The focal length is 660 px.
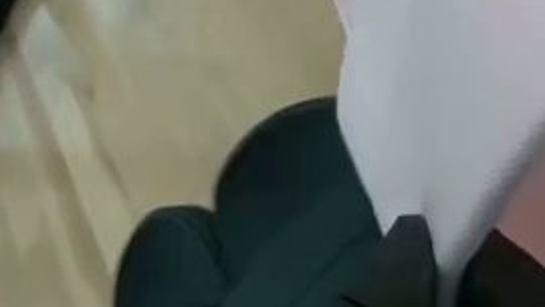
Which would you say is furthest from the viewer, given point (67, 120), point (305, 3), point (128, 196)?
point (67, 120)

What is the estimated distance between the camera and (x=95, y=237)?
44.6 centimetres

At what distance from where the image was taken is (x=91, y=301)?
17.50 inches

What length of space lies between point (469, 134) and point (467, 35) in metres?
0.020

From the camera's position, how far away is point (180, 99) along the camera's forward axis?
38.6 cm

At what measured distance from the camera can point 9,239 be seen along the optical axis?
1.785 feet

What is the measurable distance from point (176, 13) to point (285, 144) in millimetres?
207

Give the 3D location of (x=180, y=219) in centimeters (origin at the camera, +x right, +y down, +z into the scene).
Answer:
(-3.4, 2.5, 25.6)

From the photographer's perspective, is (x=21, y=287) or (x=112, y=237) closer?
(x=112, y=237)

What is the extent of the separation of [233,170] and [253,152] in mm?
10

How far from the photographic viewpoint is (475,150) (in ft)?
0.299

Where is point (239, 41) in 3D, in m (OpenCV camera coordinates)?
(-0.016, -0.060, 0.351)

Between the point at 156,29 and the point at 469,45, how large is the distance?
32.8cm

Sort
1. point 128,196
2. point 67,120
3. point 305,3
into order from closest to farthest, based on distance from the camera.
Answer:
point 305,3 < point 128,196 < point 67,120

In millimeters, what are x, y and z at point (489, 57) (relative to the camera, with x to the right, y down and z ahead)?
(34, -15, 96)

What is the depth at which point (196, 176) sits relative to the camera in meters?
0.370

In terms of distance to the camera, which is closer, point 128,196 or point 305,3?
point 305,3

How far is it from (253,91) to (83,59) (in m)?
0.182

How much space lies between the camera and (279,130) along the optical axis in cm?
21.6

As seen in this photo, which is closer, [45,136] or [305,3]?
[305,3]

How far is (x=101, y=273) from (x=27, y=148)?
0.477 ft

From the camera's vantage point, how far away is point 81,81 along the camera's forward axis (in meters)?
0.473

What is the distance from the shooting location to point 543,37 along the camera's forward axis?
8.7cm
